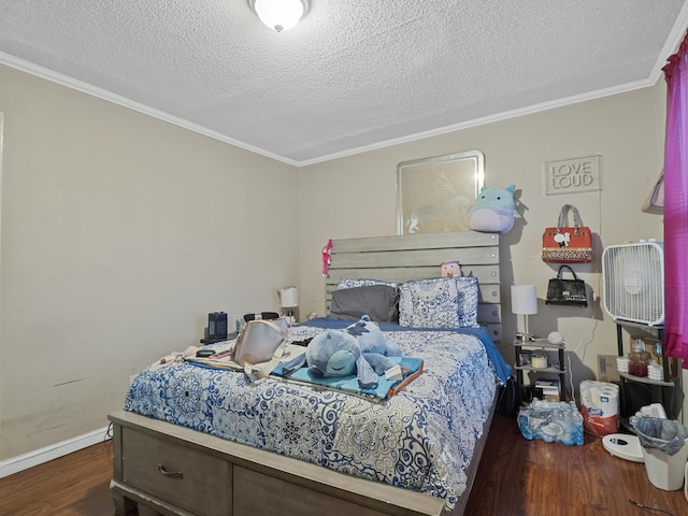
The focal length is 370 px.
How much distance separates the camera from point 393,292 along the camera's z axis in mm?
3285

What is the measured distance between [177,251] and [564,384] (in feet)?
11.2

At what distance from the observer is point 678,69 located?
2.14 m

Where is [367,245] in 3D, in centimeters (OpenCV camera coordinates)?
(24, -13, 390)

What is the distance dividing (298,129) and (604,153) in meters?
2.64

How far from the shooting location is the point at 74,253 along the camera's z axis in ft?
8.51

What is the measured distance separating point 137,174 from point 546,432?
11.9 feet

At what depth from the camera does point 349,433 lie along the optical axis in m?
1.36

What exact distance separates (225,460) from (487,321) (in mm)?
2394

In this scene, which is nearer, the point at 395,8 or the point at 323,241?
the point at 395,8

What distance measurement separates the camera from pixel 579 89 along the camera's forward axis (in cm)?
291

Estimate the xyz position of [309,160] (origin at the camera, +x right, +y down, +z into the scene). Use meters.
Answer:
(-0.43, -1.20, 4.55)

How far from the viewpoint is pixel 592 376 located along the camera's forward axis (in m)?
2.96

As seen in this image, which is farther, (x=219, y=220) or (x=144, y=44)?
(x=219, y=220)

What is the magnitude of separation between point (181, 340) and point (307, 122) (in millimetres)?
2265

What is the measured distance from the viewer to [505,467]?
7.19 ft

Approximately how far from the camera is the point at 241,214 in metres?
3.85

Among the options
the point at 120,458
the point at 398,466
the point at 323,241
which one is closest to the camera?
the point at 398,466

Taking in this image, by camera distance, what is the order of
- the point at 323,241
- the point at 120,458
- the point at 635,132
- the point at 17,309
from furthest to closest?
the point at 323,241
the point at 635,132
the point at 17,309
the point at 120,458

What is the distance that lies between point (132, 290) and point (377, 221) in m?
2.40

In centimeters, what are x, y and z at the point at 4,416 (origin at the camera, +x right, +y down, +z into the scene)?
(-208, 97, 227)

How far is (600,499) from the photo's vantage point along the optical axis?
6.11ft

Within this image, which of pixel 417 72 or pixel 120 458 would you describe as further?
pixel 417 72
